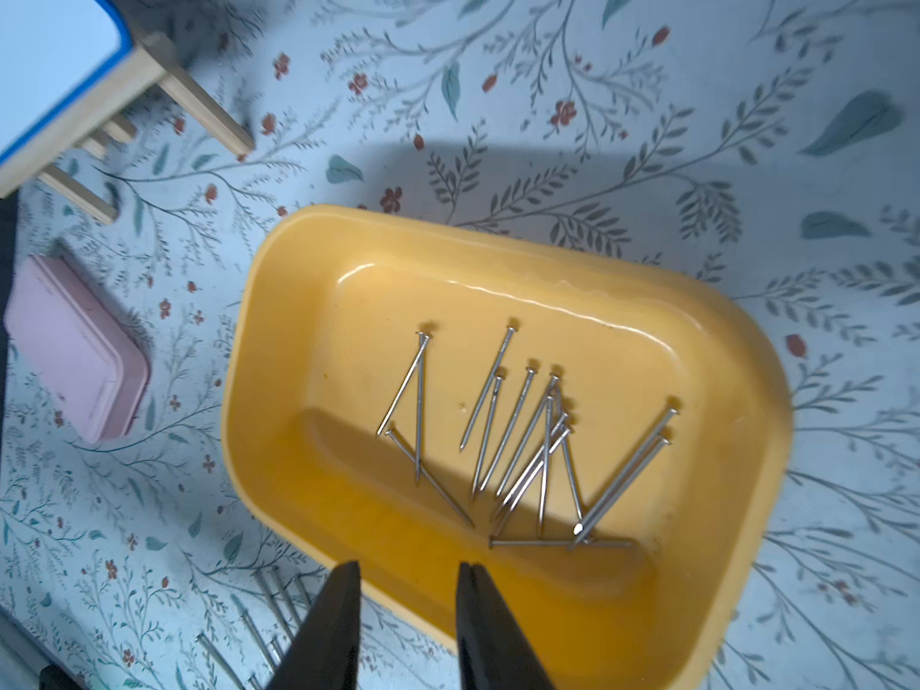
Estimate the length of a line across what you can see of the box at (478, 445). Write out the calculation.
Physical size ≈ 24.7 cm
Edges: (230, 360), (761, 542)
Size in the image = √((761 − 230)² + (542 − 360)²) = 561 px
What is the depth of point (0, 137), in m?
0.28
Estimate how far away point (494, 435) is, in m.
0.23
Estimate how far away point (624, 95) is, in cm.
20.6
